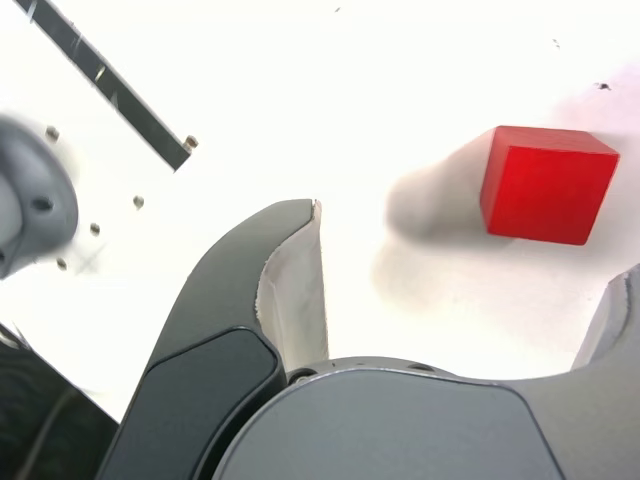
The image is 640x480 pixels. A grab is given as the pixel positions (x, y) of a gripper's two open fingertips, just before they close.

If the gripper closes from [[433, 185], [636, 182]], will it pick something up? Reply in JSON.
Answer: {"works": true}

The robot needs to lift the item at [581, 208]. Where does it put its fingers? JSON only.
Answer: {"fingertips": [[438, 169], [633, 179]]}

